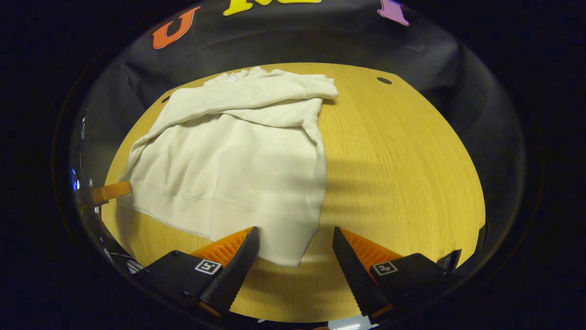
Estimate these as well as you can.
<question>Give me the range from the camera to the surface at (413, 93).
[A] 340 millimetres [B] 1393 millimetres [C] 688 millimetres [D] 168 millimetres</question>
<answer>A</answer>
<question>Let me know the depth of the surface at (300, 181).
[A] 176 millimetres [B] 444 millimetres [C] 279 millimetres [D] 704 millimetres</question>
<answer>A</answer>
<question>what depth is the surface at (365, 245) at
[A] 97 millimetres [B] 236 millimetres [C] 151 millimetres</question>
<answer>A</answer>
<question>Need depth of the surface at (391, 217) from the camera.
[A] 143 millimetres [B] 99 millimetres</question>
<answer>A</answer>
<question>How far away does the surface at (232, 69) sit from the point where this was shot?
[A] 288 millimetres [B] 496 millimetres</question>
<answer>B</answer>
